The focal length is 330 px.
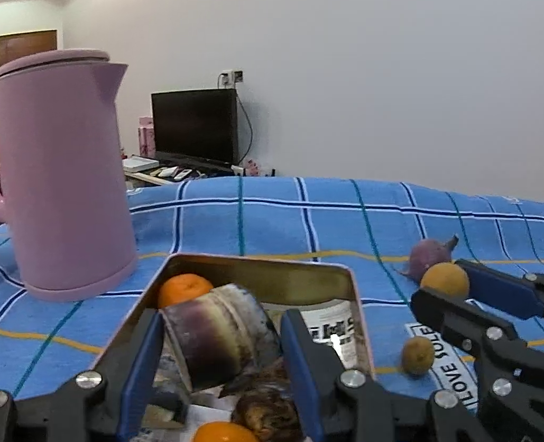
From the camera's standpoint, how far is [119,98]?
255.1 centimetres

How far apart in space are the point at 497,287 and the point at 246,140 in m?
1.829

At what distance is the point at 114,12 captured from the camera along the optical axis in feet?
7.500

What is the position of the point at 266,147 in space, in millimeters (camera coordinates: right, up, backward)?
(-27, 414, -1803)

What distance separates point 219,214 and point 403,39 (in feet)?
4.305

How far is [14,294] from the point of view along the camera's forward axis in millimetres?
243

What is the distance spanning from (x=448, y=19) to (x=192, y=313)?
151.7 centimetres

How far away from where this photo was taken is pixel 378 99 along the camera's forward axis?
1.355 metres

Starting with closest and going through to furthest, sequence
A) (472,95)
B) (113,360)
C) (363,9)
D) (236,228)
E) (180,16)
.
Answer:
(113,360)
(236,228)
(472,95)
(363,9)
(180,16)

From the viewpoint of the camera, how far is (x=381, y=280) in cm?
31.6

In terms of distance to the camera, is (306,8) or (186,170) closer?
(306,8)

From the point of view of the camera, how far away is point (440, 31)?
42.40 inches

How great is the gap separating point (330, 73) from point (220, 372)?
1585mm

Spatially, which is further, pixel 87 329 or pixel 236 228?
pixel 236 228

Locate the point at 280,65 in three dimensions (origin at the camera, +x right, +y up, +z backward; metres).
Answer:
(0.071, 0.825, -1.588)

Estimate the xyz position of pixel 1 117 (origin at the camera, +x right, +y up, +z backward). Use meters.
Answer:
(-0.224, 0.094, -0.193)

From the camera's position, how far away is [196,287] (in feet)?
0.749

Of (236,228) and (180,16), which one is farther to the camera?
(180,16)

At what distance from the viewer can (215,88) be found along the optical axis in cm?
189.0

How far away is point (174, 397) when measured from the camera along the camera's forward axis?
0.142 metres

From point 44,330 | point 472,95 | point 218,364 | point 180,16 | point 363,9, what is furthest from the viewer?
point 180,16

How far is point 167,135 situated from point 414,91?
157.9cm

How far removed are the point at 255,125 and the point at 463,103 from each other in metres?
1.135
